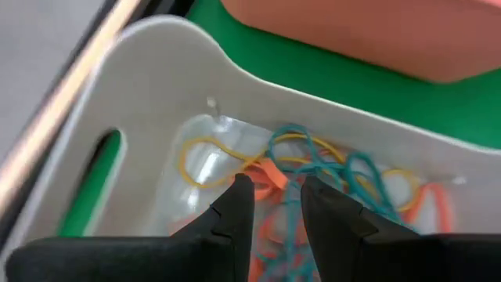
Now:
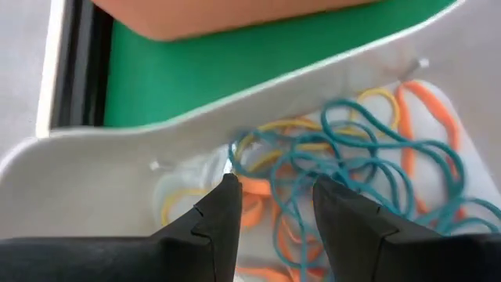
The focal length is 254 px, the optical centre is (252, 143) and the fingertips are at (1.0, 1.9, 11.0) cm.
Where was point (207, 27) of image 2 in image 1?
[281, 31]
